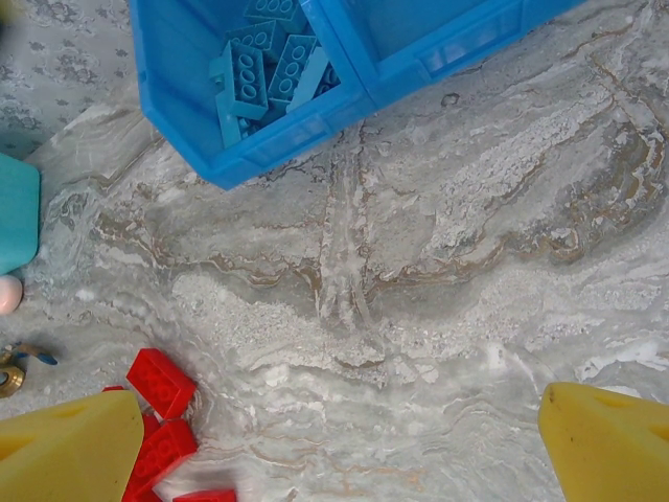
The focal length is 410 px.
Measure the width of the studs-up red lego near [154, 375] from the image. Measure in cm. Format: JSON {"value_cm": 3.8}
I want to know how far the studs-up red lego near [154, 375] is from the camera. Measure in cm. Format: JSON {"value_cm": 36.4}
What depth does the camera see the blue bin near [19, 178] at (cm)? Format: JSON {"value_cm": 51.9}
